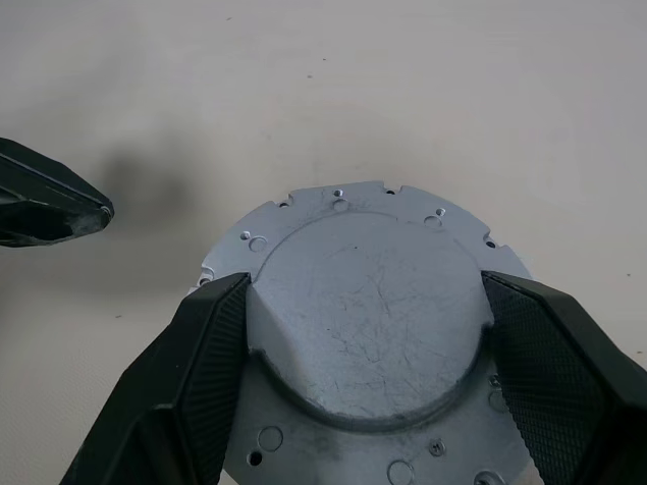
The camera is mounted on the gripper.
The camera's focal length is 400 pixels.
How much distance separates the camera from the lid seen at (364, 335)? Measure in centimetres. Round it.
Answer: Looks like 9 centimetres.
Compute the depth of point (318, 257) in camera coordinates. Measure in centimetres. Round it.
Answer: I'd estimate 10 centimetres.
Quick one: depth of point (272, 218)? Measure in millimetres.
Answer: It's about 112 millimetres away.
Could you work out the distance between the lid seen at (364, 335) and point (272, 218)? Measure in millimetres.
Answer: It's about 42 millimetres.
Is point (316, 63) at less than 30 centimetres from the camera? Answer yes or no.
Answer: yes
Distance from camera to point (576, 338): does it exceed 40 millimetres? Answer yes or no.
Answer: yes
